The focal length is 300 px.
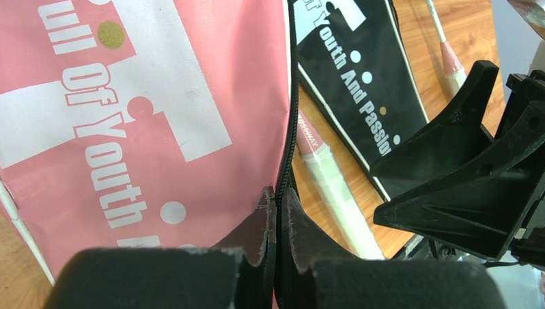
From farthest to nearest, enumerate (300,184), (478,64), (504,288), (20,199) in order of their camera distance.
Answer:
(504,288)
(300,184)
(478,64)
(20,199)

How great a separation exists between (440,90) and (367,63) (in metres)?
0.179

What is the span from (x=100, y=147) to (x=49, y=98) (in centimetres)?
3.6

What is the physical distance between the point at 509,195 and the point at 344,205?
11.9 cm

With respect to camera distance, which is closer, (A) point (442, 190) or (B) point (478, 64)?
(A) point (442, 190)

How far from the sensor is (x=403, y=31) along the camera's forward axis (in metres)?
0.365

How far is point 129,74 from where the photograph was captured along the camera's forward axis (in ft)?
0.556

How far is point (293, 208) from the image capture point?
0.366ft

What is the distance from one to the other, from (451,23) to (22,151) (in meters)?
0.525

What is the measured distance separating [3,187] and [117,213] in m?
0.058

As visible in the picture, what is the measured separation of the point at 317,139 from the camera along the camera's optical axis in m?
0.237

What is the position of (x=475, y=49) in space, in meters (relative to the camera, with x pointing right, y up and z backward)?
(0.338, 0.174, -0.477)

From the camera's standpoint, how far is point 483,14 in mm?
493

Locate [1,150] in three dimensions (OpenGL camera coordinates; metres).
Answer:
(-0.142, 0.002, -0.158)

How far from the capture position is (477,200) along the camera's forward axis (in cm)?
17.9

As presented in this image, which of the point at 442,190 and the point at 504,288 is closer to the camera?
the point at 442,190

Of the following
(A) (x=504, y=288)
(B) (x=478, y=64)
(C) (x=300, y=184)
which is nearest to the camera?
(B) (x=478, y=64)

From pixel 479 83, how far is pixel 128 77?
0.763 feet

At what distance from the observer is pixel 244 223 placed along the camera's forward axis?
0.097 m

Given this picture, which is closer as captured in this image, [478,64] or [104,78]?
[104,78]

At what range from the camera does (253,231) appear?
0.089 meters

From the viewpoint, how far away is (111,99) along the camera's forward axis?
16.8 centimetres

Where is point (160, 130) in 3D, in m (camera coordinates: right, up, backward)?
(-0.065, 0.014, -0.173)
